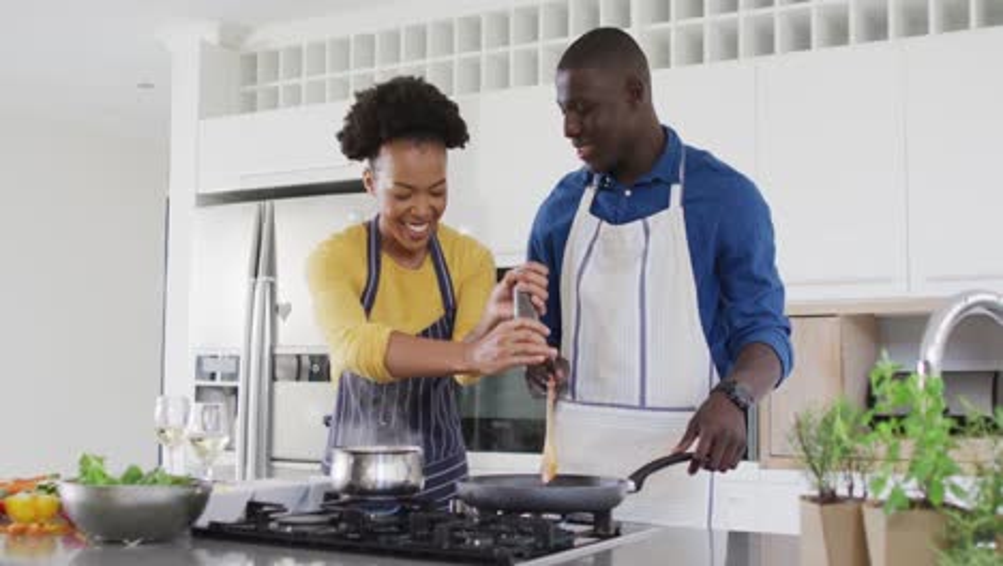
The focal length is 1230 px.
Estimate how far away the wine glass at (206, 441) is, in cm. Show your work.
Edges: (209, 402), (209, 481)
Actual size ≈ 14.3 cm
Size in pixels = 481 - 402 = 79 px
Distance = focal length * actual size / size in pixels = 1230 * 14.3 / 79 = 222.6 cm
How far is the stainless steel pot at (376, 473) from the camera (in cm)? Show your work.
Edges: (329, 470), (423, 470)
Actual size ≈ 13.1 cm
Size in pixels = 423 - 329 = 94 px
Distance = focal length * actual size / size in pixels = 1230 * 13.1 / 94 = 171.4 cm
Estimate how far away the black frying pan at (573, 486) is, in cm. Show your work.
Edges: (457, 486), (690, 460)
Actual size ≈ 30.8 cm
Size in pixels = sqrt((690 - 457)^2 + (486 - 460)^2) = 234 px
Distance = focal length * actual size / size in pixels = 1230 * 30.8 / 234 = 161.9 cm
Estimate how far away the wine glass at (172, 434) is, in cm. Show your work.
Edges: (175, 395), (167, 472)
Actual size ≈ 14.5 cm
Size in pixels = sqrt((175 - 167)^2 + (472 - 395)^2) = 77 px
Distance = focal length * actual size / size in pixels = 1230 * 14.5 / 77 = 231.6 cm
